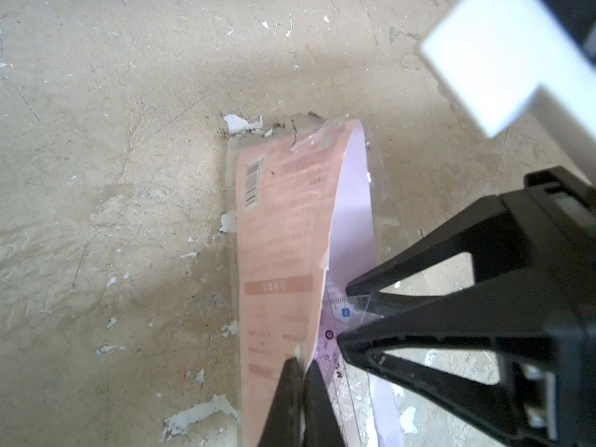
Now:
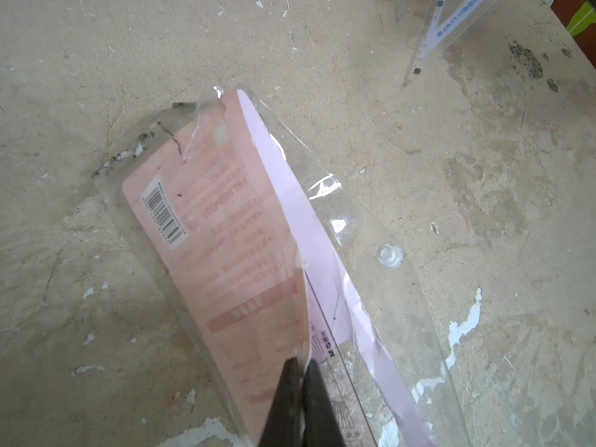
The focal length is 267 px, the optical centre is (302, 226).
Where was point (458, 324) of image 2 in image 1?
hidden
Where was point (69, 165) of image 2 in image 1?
[95, 168]
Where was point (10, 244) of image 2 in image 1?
[44, 237]
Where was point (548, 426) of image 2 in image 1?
hidden
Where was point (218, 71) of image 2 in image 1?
[227, 85]
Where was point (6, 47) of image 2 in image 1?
[40, 62]
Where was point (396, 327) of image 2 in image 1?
hidden
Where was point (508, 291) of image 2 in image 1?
hidden
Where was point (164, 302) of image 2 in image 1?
[178, 292]
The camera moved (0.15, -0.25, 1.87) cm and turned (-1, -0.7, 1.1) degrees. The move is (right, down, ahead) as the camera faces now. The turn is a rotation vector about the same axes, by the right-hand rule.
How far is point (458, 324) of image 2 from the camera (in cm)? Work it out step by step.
Same point in image 1: hidden, so can't triangulate
Depth by eye ≈ 18.9 cm
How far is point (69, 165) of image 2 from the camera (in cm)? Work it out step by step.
Same point in image 1: (95, 168)
Lens distortion: small
Corrected for the turn = (95, 168) rotated by (1, 0.7, -1.1) degrees = (98, 168)
Parallax in x = 98 - 69 = 29 px
Pixels from centre = 98 - 302 = -204 px
Depth = (focal length × move right - pixels from centre × move ahead) / parallax = (267 × 0.15 - (-204) × 1.87) / 29 = (40.05 - (-381.48)) / 29 = 421.53 / 29 = 14.5 cm
